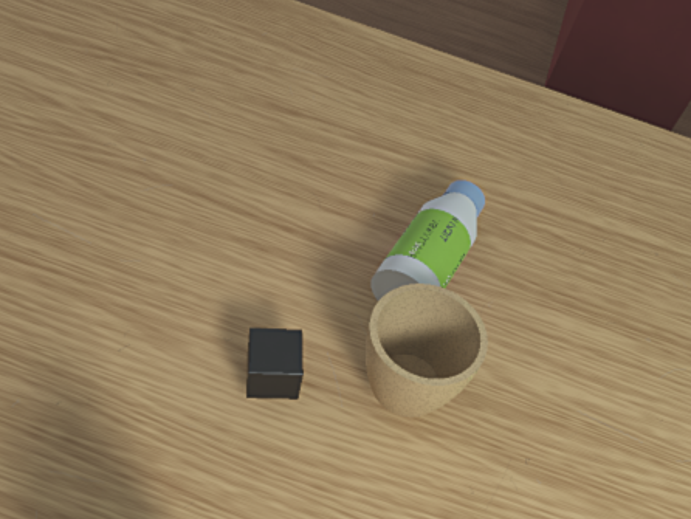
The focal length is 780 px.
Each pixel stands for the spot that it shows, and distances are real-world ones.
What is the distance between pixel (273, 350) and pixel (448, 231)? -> Around 14.9 cm
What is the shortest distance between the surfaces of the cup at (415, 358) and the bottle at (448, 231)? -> Around 1.2 cm
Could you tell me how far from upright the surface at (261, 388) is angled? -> Around 0 deg
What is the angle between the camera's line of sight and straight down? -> Around 39 deg
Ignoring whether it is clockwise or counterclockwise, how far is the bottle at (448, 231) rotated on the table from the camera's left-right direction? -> Around 61 deg
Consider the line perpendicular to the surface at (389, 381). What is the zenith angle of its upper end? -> Around 85 deg
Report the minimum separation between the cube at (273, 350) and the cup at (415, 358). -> Around 3.8 cm
